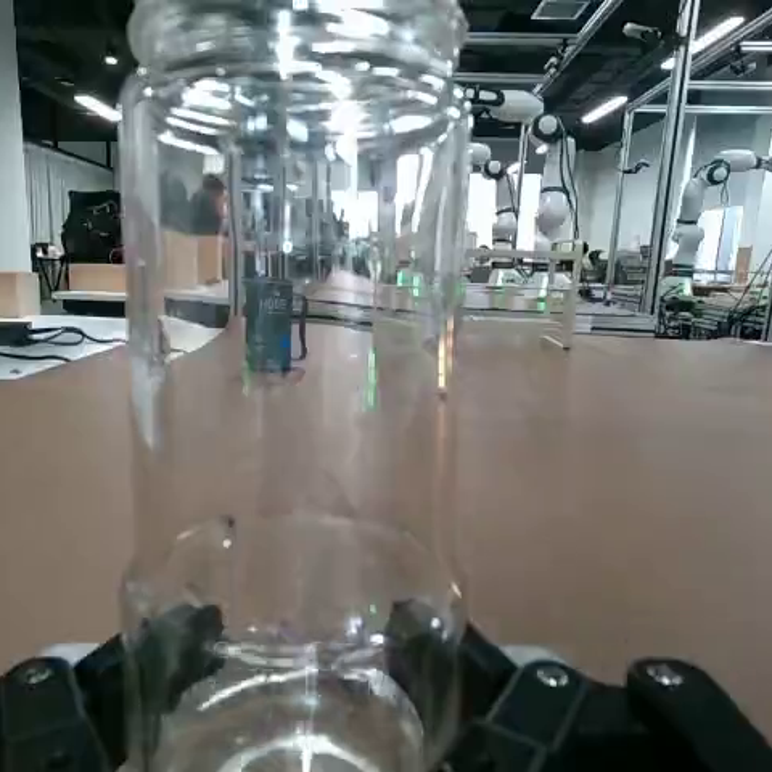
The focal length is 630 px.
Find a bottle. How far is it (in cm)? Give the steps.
Location: (296, 615)
Edges: (132, 386), (452, 386)
Span in the image = 452 - 132 = 320 px
Actual span ≈ 4.6 cm
Depth = focal length · actual span / span in the image = 630 · 4.6 / 320 = 9.1 cm
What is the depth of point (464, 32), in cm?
8.0
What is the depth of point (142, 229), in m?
0.082
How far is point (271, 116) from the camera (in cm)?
7.5
